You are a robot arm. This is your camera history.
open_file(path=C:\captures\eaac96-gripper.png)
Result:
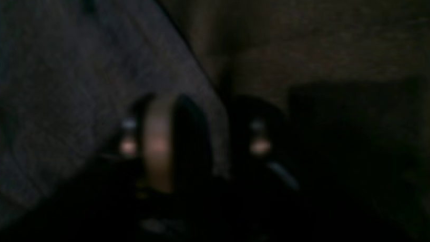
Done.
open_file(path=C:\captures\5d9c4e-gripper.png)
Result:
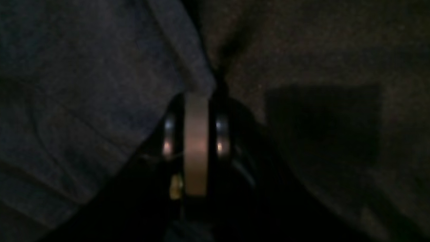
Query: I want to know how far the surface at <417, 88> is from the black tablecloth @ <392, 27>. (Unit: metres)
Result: 0.024 meters
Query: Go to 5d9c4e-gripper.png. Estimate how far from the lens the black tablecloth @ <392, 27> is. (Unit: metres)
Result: 0.113 meters
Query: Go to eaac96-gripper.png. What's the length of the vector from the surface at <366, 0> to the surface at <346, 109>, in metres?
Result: 0.036 meters
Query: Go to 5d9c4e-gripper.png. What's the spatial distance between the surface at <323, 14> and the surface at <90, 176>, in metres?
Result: 0.135 meters
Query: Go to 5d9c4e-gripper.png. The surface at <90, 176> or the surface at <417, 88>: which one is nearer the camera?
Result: the surface at <417, 88>
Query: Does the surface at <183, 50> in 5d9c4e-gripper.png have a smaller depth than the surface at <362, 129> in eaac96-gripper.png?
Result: no
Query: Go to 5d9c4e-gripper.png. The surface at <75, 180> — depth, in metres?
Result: 0.153 meters
